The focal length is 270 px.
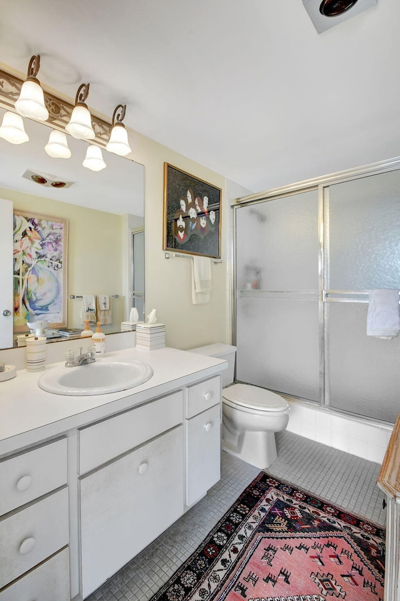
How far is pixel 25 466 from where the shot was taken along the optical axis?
0.78 m

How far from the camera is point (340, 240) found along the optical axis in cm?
204

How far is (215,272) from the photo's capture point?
2.53m

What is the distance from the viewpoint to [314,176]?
2549mm

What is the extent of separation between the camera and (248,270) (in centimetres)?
258

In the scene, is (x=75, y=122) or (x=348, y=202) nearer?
(x=75, y=122)

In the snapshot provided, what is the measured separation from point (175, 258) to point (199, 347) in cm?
77

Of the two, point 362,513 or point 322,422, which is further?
point 322,422

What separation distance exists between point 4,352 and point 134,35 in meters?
1.49

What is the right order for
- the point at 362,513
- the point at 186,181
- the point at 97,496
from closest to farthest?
the point at 97,496
the point at 362,513
the point at 186,181

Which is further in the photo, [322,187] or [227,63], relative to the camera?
[322,187]

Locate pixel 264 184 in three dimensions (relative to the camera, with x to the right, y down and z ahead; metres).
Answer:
(0.64, -1.16, 2.71)

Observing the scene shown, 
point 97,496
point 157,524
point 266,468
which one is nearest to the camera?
point 97,496

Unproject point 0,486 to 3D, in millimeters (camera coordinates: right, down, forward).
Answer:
(-541, 503, 734)

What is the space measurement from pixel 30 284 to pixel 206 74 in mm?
1346

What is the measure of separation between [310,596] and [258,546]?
26 centimetres

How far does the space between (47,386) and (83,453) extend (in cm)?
30

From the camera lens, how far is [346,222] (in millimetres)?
2010

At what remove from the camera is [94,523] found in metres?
0.93

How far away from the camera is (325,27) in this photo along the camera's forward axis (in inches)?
43.2

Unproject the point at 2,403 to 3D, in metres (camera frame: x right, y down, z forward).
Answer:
(-0.67, 0.35, 0.92)

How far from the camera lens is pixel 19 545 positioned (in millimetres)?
777

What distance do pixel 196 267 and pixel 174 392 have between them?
1.22 m
